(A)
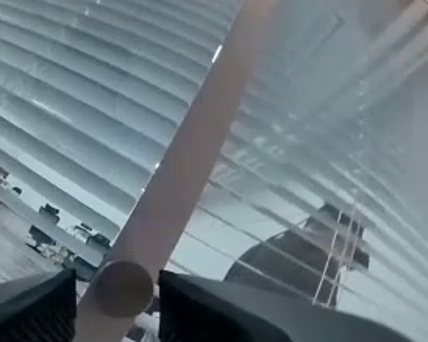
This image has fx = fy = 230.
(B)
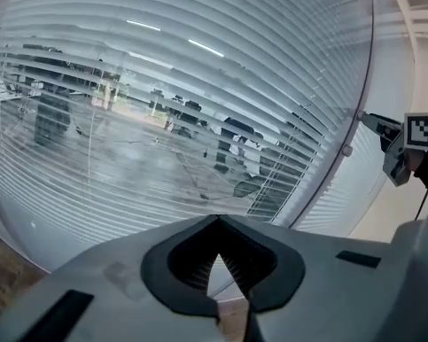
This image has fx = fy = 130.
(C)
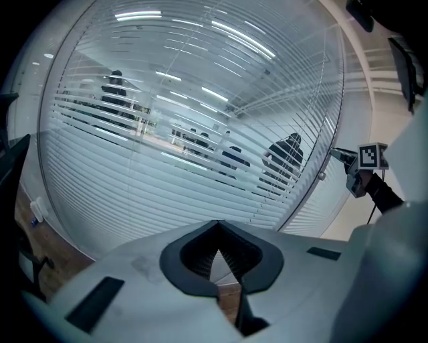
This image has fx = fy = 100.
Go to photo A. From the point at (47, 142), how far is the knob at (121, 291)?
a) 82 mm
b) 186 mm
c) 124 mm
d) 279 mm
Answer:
c
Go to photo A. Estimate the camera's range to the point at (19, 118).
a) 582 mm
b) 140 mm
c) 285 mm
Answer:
b
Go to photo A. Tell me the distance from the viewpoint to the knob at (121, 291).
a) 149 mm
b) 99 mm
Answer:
b
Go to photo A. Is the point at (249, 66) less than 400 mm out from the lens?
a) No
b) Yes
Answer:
b
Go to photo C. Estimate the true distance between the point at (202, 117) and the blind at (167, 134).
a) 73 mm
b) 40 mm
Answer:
a
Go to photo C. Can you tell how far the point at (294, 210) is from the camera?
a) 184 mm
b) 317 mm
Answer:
b
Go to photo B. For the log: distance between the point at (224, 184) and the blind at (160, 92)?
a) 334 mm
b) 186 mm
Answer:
b
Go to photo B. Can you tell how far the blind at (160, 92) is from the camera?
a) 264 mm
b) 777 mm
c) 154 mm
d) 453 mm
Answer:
c
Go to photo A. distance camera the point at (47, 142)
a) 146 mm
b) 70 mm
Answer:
a
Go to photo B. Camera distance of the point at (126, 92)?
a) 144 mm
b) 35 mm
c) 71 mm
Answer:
a
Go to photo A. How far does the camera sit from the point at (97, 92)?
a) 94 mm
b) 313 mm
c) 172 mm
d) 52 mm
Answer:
c
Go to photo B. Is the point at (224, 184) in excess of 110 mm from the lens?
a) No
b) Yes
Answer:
b
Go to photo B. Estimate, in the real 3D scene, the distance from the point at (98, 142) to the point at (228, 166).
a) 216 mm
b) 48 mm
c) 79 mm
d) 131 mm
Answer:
a
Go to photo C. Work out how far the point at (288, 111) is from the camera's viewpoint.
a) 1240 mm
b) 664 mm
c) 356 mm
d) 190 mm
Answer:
d
